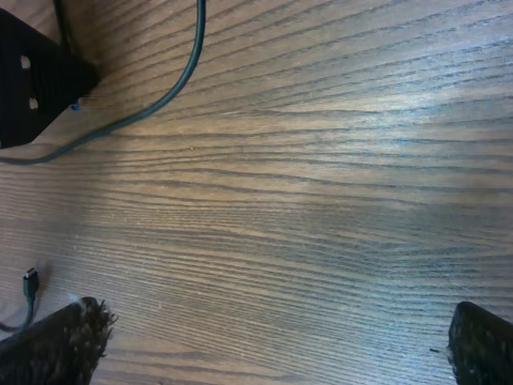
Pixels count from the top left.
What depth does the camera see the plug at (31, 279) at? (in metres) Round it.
0.32 metres.
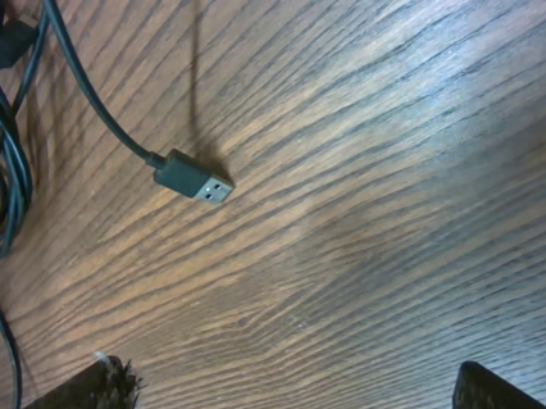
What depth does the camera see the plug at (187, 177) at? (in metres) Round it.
0.17 metres.
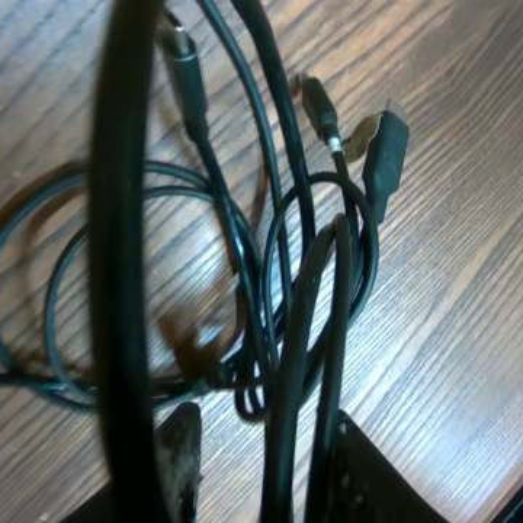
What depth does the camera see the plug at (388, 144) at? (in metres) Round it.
0.18 metres.
